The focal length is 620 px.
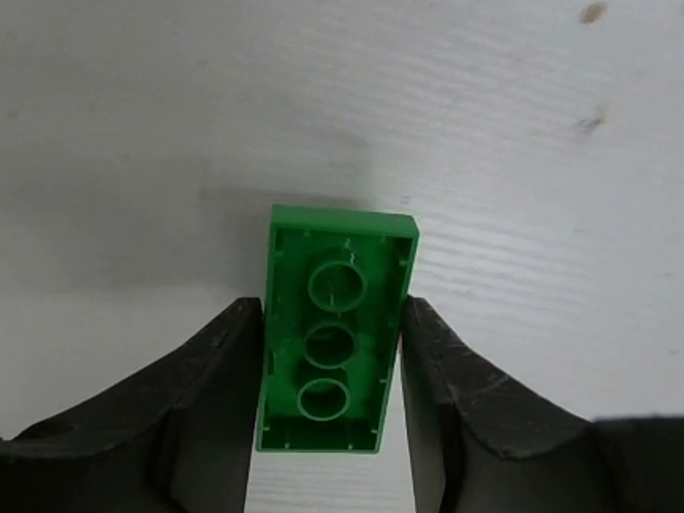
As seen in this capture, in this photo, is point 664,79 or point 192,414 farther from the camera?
point 664,79

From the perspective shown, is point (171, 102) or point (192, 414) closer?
point (192, 414)

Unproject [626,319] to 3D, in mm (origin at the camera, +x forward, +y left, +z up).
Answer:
(183, -85, -19)

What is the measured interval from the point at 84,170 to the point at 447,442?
0.11 metres

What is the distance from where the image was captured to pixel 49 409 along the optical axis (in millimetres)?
172

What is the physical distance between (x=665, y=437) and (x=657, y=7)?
0.464ft

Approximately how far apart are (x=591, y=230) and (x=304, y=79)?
0.287ft

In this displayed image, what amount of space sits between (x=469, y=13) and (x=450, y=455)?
0.344ft

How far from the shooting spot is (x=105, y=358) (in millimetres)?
167

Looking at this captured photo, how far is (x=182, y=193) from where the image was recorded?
0.15 metres

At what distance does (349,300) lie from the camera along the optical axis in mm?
134

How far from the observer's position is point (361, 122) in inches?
5.78

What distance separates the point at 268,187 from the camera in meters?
0.15

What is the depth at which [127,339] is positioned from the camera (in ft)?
0.54

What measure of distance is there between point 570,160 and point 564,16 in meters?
0.04

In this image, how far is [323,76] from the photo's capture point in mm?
141

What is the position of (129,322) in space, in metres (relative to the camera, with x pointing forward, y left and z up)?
(0.163, 0.055, -0.017)

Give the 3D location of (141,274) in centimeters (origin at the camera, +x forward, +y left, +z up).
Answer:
(15.7, 5.0, -0.5)

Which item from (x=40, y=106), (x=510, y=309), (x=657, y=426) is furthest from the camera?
(x=510, y=309)

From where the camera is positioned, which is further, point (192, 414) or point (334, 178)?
point (334, 178)

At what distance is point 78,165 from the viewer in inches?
5.63

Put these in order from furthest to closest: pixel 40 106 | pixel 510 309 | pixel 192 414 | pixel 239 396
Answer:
pixel 510 309, pixel 40 106, pixel 239 396, pixel 192 414

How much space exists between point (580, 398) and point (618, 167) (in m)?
0.08
